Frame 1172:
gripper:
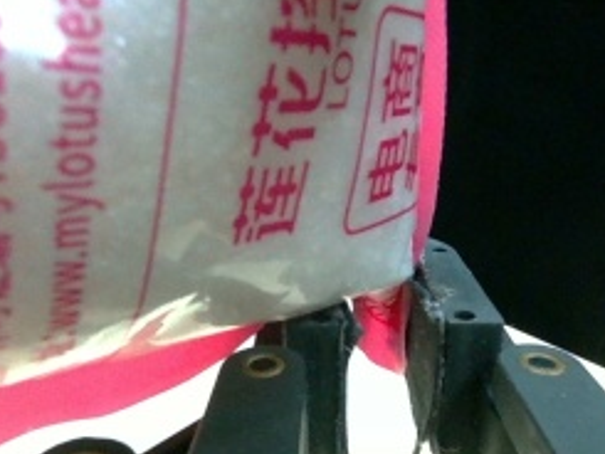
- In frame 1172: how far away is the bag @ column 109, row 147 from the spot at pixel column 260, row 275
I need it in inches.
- The distance is about 1.1 in.
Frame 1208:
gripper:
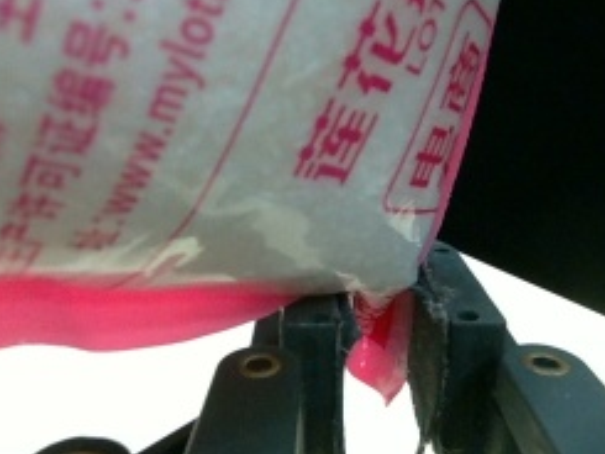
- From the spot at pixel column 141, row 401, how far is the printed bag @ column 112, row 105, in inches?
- Looks like 6.4 in.
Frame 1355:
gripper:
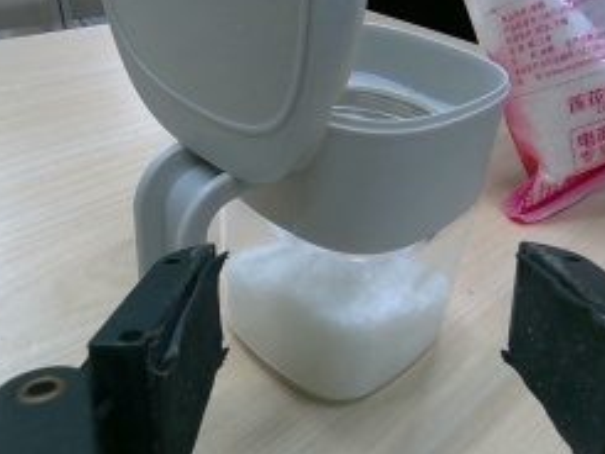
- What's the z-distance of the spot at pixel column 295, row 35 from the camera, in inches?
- Depth: 3.4 in.
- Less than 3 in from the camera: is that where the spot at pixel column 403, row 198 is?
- No
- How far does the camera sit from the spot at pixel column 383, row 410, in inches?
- Approximately 7.1 in.
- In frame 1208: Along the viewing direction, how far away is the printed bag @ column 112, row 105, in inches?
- Roughly 2.0 in.
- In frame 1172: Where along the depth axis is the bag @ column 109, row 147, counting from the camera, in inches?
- It's about 2.0 in away.
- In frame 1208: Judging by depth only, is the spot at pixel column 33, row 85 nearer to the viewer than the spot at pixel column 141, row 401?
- Yes
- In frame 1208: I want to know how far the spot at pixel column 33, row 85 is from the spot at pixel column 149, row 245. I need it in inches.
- 0.9 in or so.
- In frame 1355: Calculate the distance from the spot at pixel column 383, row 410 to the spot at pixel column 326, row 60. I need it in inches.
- ~5.1 in
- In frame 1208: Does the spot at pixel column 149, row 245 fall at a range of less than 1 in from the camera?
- No
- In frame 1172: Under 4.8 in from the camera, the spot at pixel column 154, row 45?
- Yes
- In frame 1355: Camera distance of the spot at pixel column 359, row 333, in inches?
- 6.5 in.
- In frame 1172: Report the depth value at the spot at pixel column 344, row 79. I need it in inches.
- 2.5 in, roughly.
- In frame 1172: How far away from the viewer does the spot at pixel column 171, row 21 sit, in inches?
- Approximately 1.9 in.
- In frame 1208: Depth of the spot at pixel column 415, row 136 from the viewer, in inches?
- About 2.8 in from the camera.
